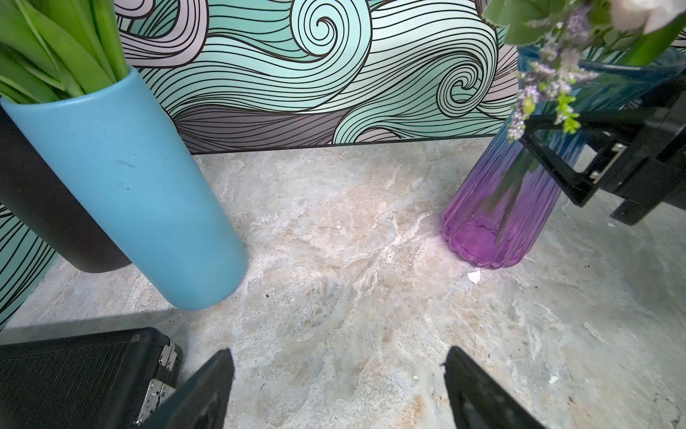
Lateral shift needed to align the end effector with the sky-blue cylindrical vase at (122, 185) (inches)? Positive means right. -5.9
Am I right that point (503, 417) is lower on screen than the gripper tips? yes
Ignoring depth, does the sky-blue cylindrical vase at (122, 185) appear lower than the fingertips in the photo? no
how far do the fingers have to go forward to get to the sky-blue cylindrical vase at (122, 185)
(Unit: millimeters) 97
